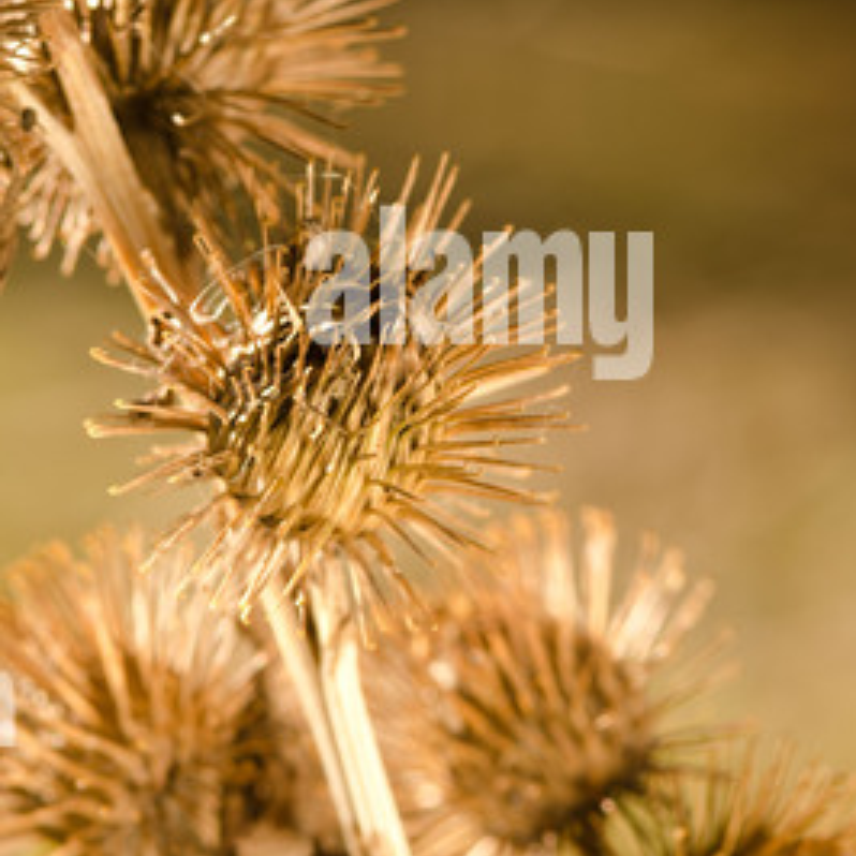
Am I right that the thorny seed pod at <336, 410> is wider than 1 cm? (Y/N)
Y
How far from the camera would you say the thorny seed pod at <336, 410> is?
15.3 cm
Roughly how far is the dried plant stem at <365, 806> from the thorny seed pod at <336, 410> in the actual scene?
3.5 cm
